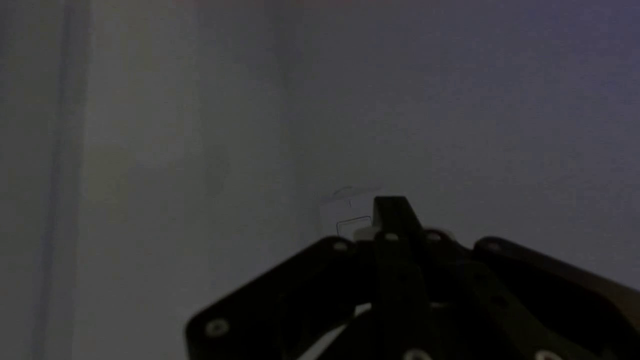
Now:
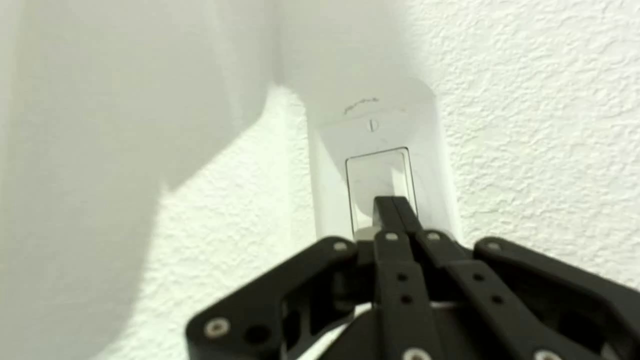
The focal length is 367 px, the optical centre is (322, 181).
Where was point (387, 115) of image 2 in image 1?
[356, 198]
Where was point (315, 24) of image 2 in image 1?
[311, 144]
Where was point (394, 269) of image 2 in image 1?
on the gripper
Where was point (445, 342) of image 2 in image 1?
on the gripper
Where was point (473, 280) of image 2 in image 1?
on the gripper
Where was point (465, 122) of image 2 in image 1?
hidden
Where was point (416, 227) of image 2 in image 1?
on the gripper
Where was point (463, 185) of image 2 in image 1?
hidden
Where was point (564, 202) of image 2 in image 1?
hidden
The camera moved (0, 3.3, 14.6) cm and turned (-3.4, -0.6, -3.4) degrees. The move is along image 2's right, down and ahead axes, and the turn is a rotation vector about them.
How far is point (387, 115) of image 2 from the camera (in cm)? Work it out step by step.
In image 1: (356, 198)
Lens distortion: small
Without the rotation = (356, 198) rotated by (3.4, 0.6, 3.4) degrees = (359, 178)
Shift in y = 178 − 115 = 63 px
Pixels from centre = 178 − 181 = -3 px
Depth = (focal length × move down − pixels from centre × move ahead) / shift = (367 × 3.3 − (-3) × 14.6) / 63 = (1211.1 − (-43.8)) / 63 = 1254.9 / 63 = 19.9 cm
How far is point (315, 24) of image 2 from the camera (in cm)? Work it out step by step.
In image 1: (311, 144)
Lens distortion: small
Without the rotation = (311, 144) rotated by (3.4, 0.6, 3.4) degrees = (318, 121)
Shift in y = 121 − 24 = 97 px
Pixels from centre = 121 − 181 = -60 px
Depth = (focal length × move down − pixels from centre × move ahead) / shift = (367 × 3.3 − (-60) × 14.6) / 97 = (1211.1 − (-876)) / 97 = 2087.1 / 97 = 21.5 cm
